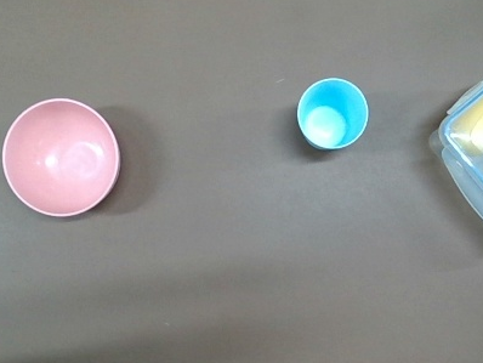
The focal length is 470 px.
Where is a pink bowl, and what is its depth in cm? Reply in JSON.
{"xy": [60, 151], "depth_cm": 57.2}
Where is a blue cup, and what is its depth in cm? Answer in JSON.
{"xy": [331, 112], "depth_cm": 58.2}
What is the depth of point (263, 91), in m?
0.588
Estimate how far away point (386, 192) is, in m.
0.591
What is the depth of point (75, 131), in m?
0.566
